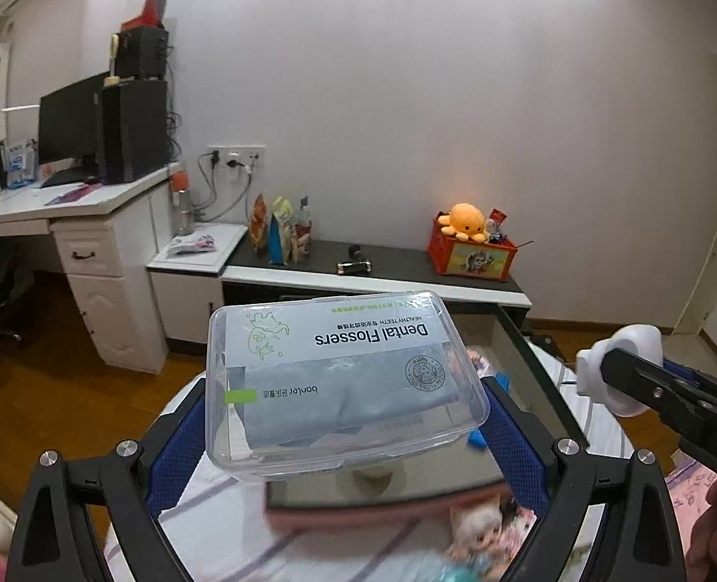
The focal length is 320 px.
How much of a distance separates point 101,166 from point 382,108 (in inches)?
42.06

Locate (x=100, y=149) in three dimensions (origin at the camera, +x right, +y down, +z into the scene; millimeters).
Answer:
(-882, -494, 744)

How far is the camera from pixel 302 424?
83 mm

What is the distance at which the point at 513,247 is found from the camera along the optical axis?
3.922 ft

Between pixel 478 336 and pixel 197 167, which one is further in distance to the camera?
pixel 197 167

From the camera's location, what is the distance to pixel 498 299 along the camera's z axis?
1.136 metres

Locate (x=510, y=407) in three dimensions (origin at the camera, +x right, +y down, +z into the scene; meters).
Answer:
(0.049, 0.037, 0.088)

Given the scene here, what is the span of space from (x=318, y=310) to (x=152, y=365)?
1.262 meters

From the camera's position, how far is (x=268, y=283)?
1040 millimetres

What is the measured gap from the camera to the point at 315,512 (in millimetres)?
168

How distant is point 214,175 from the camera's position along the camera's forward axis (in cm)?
116.6

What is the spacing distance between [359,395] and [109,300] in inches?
45.49

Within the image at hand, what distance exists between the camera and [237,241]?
116.9 cm

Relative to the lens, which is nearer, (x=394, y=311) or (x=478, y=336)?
(x=394, y=311)

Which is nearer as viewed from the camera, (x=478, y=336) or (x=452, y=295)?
(x=478, y=336)

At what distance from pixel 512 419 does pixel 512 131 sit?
140.8 cm

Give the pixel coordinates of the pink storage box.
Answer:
(532, 365)

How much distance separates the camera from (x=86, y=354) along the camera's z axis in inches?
41.32
